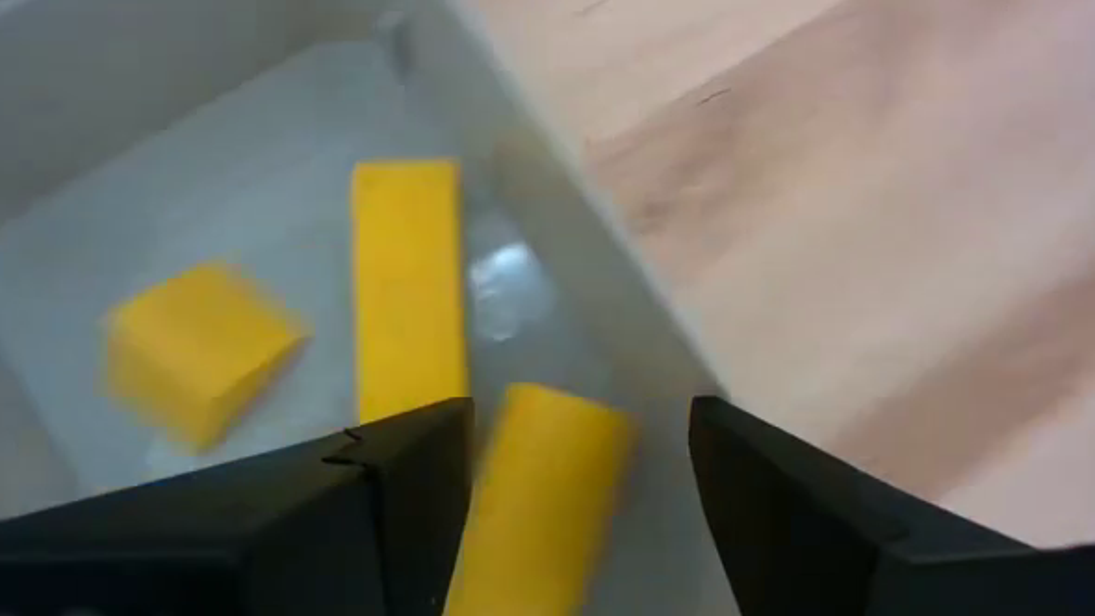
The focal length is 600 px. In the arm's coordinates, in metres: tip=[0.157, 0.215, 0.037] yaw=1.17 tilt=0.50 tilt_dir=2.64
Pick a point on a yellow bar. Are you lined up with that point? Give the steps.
Yellow bar: at (533, 511)
Spot straight below the gripper: (576, 424)
Offset right in the picture ≈ -0.009 m
Offset up in the picture ≈ -0.018 m
Picture right, in the arm's axes = (cos(yaw), sin(yaw)) = (cos(1.17), sin(1.17)) = (0.390, 0.921)
Picture up, in the arm's axes = (-sin(yaw), cos(yaw)) = (-0.921, 0.390)
Move = offset right * picture right + offset up * picture up = -0.009 * (0.390, 0.921) + (-0.018) * (-0.921, 0.390) = (0.013, -0.015) m
New position = tip + move = (0.157, 0.215) + (0.013, -0.015) = (0.170, 0.200) m
Distance to move = sqrt(0.013^2 + (-0.015)^2) = 0.01985 m
Lined up (within 0.02 m)? 0.01985 < 0.02, so yes
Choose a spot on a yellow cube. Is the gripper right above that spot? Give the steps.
Yellow cube: at (199, 344)
Spot straight below the gripper: (576, 424)
Offset right in the picture ≈ -0.083 m
Offset up in the picture ≈ 0.017 m
Picture right, in the arm's axes = (cos(yaw), sin(yaw)) = (cos(1.17), sin(1.17)) = (0.390, 0.921)
Picture up, in the arm's axes = (-sin(yaw), cos(yaw)) = (-0.921, 0.390)
Move = offset right * picture right + offset up * picture up = -0.083 * (0.390, 0.921) + 0.017 * (-0.921, 0.390) = (-0.048, -0.070) m
New position = tip + move = (0.157, 0.215) + (-0.048, -0.070) = (0.109, 0.145) m
Distance to move = sqrt((-0.048)^2 + (-0.070)^2) = 0.085 m
Lined up (within 0.02 m)? 0.085 >= 0.02, so no
